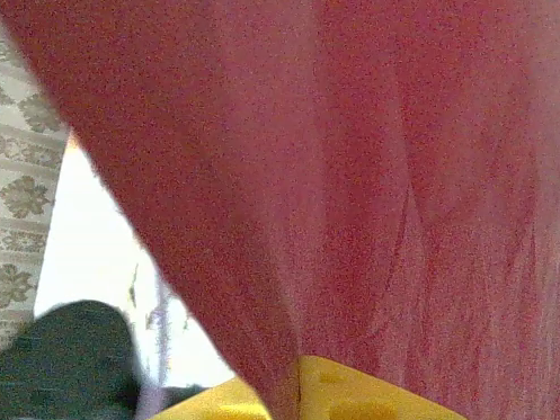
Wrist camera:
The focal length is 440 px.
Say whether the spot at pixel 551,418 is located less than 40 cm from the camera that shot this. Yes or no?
Yes

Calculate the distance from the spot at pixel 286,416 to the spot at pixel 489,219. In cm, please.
17.7 cm

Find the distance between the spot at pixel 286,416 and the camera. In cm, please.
6.7 cm

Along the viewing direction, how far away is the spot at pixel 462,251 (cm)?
20.6 cm

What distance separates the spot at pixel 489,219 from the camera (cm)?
21.0 cm

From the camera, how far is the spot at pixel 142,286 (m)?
0.507 m

